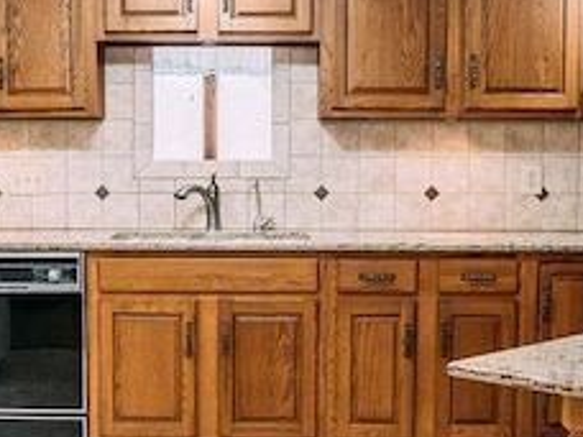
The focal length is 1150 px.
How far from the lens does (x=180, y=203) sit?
506 centimetres

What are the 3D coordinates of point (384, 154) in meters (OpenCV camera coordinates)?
(0.40, -0.28, 5.08)

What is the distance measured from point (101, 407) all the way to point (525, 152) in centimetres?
214

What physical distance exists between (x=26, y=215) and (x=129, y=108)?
66cm

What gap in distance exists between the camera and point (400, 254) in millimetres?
4475

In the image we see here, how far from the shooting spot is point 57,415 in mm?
4489

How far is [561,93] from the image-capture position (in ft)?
15.7

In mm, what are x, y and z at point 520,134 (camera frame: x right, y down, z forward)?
(985, -364, 5093)

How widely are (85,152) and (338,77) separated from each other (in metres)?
1.17

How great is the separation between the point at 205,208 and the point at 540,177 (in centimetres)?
146

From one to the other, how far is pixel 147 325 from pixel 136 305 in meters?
0.09

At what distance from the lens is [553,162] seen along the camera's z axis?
16.7 ft

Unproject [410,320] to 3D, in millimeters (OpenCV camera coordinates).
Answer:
(456, 398, 4504)

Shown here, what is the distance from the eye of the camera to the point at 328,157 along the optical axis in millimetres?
5059

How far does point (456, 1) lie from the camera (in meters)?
4.73

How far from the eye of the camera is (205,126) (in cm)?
505

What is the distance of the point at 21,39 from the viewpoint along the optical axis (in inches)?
183

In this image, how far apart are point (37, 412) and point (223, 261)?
37.8 inches
